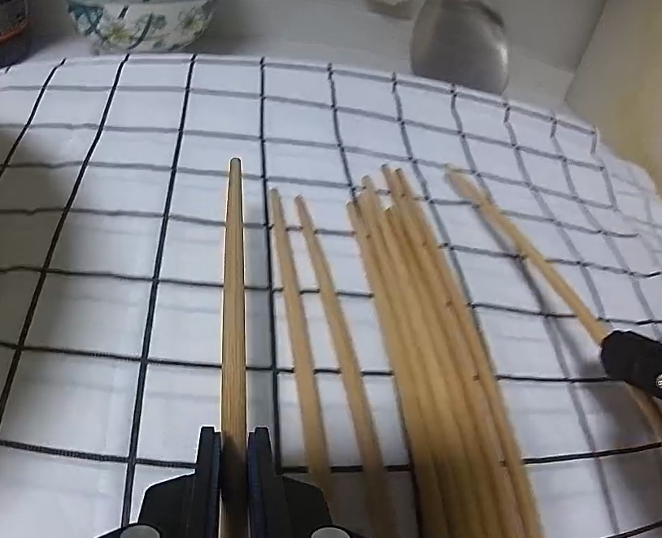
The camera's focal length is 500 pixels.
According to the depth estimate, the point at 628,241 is 31.9 cm from the camera.
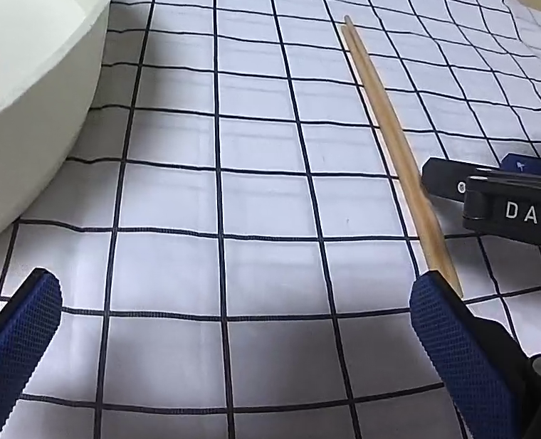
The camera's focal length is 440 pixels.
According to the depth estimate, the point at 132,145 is 21.2 cm from the camera.
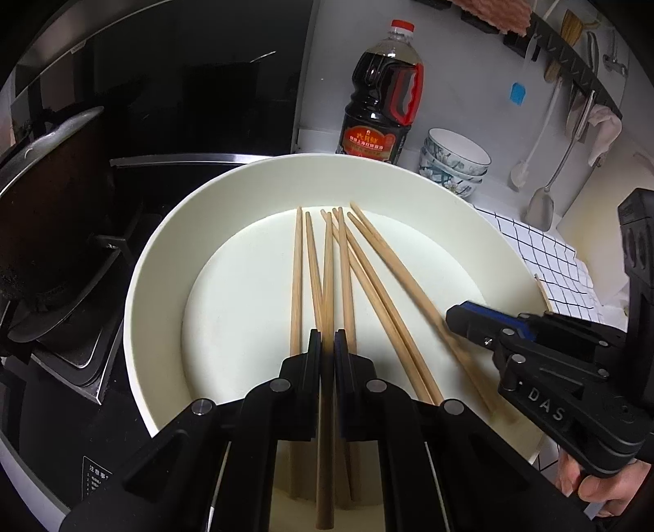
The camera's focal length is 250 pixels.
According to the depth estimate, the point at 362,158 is 22.8 cm from the camera.
